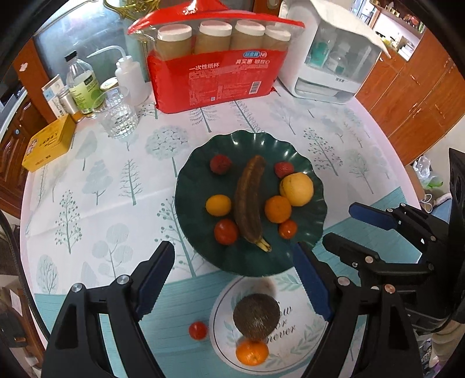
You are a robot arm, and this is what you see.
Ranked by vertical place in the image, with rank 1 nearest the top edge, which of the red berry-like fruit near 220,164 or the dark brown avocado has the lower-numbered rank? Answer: The red berry-like fruit.
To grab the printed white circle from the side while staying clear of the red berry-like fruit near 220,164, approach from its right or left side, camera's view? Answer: Right.
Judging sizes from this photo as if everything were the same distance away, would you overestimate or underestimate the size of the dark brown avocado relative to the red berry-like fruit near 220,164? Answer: Overestimate.
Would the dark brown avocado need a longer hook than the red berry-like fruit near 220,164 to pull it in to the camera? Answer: No.
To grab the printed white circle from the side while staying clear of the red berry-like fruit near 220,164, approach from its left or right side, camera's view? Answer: Right.
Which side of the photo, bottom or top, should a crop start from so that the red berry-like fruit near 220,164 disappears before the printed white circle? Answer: Top.
